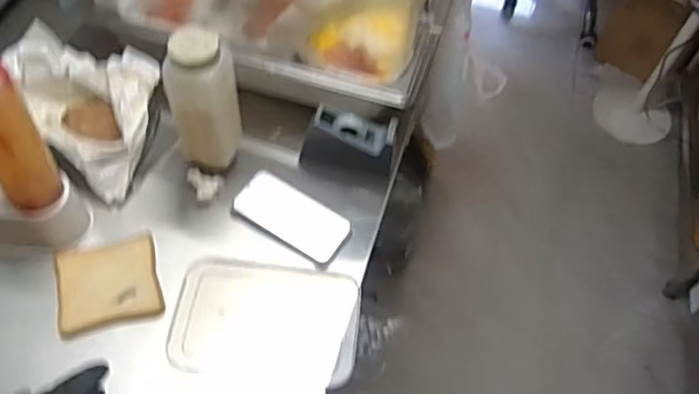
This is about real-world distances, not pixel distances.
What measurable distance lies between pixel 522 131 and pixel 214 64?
1.895m

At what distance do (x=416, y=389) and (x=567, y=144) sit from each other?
1.165 meters

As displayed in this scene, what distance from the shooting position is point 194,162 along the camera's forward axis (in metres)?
0.886

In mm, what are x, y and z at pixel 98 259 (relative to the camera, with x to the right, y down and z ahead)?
(-333, 82, 821)

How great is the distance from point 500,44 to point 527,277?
3.764ft

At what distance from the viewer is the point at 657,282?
1.896m

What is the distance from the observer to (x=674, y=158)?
6.904ft

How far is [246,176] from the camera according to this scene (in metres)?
0.917

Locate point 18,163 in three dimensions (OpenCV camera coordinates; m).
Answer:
(-0.383, -0.039, 0.715)

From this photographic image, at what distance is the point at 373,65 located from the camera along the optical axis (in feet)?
3.140

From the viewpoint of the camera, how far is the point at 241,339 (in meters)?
0.792

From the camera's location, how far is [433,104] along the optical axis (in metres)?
1.462

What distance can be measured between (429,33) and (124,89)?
47.4 cm

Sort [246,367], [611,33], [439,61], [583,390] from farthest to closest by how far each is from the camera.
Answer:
[611,33] → [583,390] → [439,61] → [246,367]

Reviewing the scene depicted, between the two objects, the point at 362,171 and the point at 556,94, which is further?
the point at 556,94

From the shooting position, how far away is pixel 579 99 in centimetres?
229.9

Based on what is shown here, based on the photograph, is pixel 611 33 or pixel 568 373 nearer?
pixel 568 373

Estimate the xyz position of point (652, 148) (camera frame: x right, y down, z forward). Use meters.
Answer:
(1.059, -0.171, 2.161)

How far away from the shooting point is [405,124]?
968 mm

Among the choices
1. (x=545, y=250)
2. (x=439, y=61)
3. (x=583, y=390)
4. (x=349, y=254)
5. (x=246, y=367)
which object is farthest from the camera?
(x=545, y=250)

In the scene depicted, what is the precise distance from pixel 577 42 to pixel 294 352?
2.080m

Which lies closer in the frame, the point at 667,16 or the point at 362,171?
the point at 362,171

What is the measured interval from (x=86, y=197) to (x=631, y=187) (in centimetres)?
186.4
